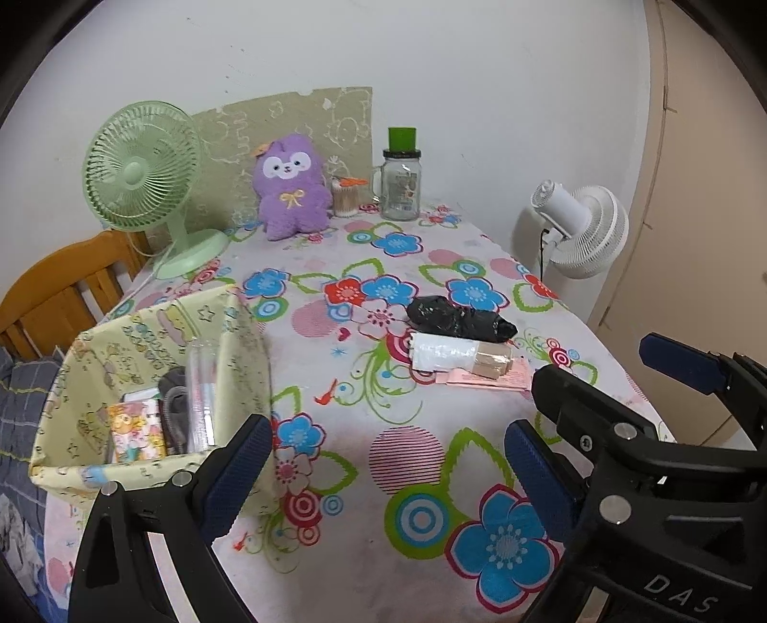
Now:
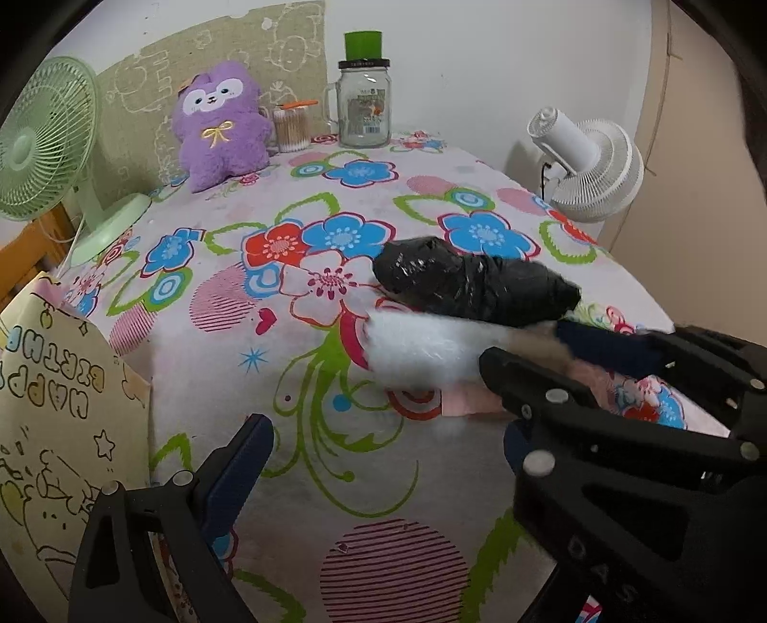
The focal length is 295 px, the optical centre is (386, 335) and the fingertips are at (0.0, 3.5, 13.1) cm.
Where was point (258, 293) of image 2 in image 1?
[337, 319]
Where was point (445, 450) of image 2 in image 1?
[436, 397]
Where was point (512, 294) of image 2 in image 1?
[476, 328]
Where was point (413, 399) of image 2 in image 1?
[421, 375]
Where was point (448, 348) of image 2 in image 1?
[444, 350]
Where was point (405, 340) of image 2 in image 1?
[422, 346]
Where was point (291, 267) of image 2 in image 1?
[357, 306]
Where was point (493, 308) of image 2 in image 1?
[467, 334]
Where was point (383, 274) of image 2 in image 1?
[411, 314]
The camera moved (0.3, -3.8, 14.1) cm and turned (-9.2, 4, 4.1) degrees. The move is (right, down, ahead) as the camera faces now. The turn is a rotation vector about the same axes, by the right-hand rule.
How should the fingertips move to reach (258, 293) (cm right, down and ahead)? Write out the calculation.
Same point in image 1: (337, 319)
Lens distortion: too large to triangulate
Depth by eye ~ 17.7 cm
Right of the camera ~ -8.3 cm
Down from the camera ~ -2.7 cm
Offset = (right, down, depth) - fingertips = (-8.3, -2.7, 17.7) - (0.0, 3.5, 13.1) = (-8.3, -6.2, 4.6) cm
Between the fingers? no
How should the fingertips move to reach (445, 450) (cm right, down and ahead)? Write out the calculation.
Same point in image 1: (436, 397)
Lens distortion: small
With the camera's turn undone = (436, 397) rotated by (9.2, -4, -4.1) degrees = (417, 346)
Disparity in y = 346 - 450 = -104 px
Pixels from centre = 346 - 335 = 11 px
Depth = (focal length * move down - pixels from centre * move ahead) / disparity = (295 * (-3.8) - 11 * 14.1) / (-104) = (-1121 - 155.1) / (-104) = -1276.1 / (-104) = 12.3 cm
Right of the camera ~ 2.6 cm
Down from the camera ~ 5.1 cm
Offset = (right, down, depth) - fingertips = (2.6, 5.1, 12.3) - (0.0, 3.5, 13.1) = (2.6, 1.6, -0.8) cm
Between the fingers? maybe
